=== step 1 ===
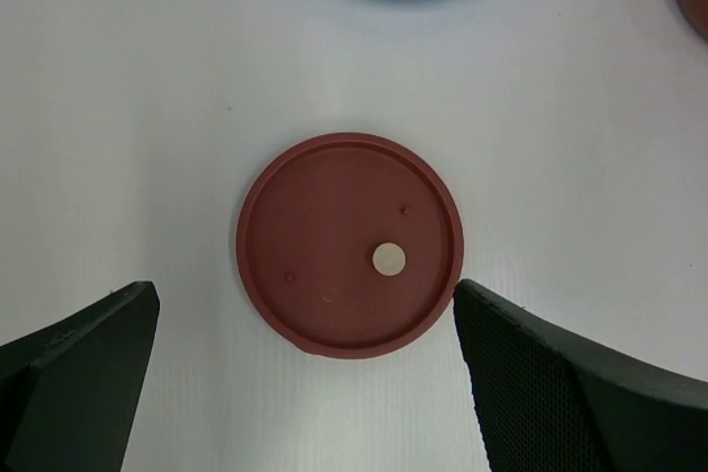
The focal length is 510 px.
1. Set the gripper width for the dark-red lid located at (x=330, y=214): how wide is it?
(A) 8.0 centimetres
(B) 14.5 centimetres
B
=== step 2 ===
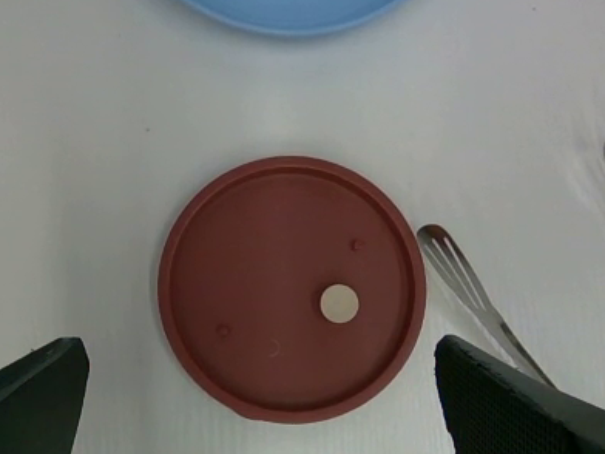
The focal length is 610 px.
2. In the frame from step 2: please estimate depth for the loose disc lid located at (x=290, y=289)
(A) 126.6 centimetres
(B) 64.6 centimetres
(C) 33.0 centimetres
C
